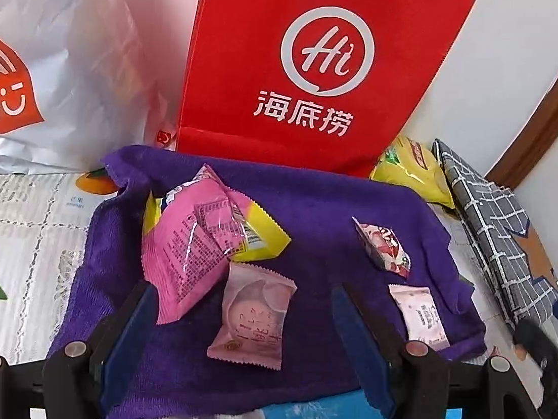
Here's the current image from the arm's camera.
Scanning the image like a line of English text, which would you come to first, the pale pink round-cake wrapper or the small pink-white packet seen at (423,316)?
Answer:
the pale pink round-cake wrapper
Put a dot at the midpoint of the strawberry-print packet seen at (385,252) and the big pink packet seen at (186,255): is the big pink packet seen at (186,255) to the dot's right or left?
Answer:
left
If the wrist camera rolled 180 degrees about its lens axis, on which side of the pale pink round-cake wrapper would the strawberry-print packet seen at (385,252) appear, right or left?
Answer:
left
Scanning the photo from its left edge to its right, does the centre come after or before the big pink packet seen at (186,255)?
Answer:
after
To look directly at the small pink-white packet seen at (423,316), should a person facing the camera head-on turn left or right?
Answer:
left
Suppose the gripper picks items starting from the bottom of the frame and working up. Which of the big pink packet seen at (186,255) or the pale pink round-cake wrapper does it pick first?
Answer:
the pale pink round-cake wrapper
